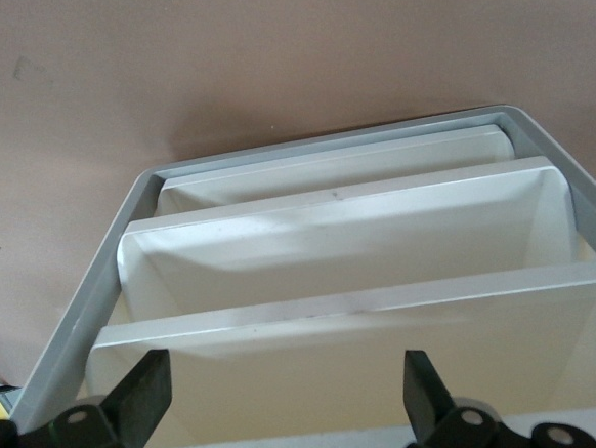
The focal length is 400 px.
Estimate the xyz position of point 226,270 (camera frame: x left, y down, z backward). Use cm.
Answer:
(4.6, 3.0, -26.1)

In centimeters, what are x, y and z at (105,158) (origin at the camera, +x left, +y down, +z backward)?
(15.5, -5.3, -32.5)

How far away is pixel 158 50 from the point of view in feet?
0.875

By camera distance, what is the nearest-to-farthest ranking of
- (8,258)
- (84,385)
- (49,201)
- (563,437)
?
(563,437) < (84,385) < (49,201) < (8,258)

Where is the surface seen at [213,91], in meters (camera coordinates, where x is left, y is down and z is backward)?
(0.060, -0.094, -0.283)

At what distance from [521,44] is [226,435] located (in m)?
0.322

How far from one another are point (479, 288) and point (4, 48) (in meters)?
0.330

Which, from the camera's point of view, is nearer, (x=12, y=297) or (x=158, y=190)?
(x=158, y=190)

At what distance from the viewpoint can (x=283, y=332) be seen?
0.632 ft

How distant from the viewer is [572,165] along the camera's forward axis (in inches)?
8.26

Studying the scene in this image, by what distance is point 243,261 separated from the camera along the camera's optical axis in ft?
0.842

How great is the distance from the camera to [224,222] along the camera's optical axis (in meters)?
0.236

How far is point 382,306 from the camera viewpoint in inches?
7.12

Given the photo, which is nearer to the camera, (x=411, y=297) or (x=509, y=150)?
(x=411, y=297)

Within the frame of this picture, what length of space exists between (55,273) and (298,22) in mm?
355

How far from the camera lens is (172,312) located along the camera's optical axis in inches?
11.00

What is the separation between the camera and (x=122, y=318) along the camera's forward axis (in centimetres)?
23.1

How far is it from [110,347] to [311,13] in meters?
0.222

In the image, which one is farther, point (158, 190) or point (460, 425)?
point (158, 190)

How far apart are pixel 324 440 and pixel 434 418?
0.049m

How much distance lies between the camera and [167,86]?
0.928 feet

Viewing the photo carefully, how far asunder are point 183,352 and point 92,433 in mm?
106

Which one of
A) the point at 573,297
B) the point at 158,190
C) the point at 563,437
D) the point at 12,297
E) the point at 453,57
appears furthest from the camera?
the point at 12,297
